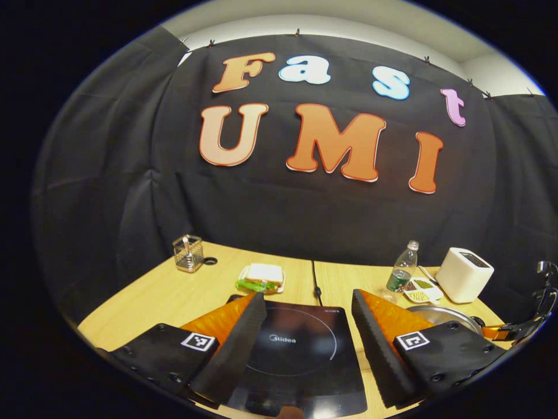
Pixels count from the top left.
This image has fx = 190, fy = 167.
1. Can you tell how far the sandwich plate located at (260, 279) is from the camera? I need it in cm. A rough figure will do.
51
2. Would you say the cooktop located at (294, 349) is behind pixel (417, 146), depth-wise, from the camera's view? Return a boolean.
False
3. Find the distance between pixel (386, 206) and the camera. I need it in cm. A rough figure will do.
68
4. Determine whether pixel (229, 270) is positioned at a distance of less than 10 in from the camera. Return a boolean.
False
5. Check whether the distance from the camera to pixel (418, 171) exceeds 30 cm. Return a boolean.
True
